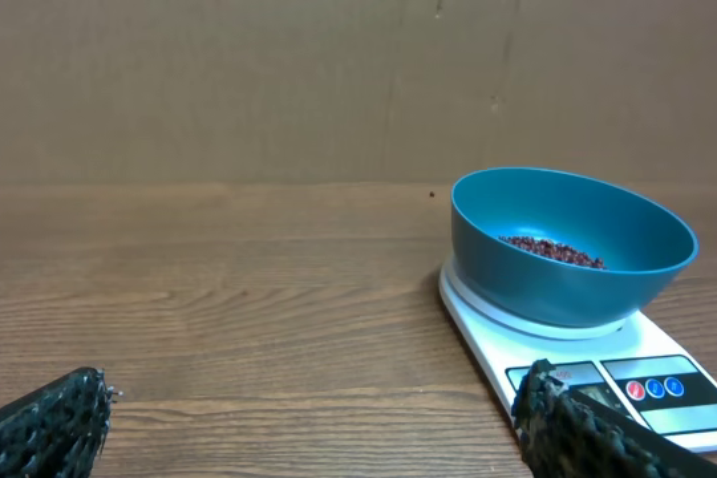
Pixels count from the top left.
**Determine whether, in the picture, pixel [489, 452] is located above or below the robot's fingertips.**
Below

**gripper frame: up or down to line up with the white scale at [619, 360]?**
Down

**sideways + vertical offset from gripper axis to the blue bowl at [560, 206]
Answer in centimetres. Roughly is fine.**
22 centimetres right, 7 centimetres down

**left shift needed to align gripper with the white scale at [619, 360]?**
No

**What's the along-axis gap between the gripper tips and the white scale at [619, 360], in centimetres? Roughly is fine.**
~17 centimetres

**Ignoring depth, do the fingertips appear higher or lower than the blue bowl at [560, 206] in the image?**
Lower

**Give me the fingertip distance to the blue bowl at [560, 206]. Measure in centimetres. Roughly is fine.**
~38 centimetres

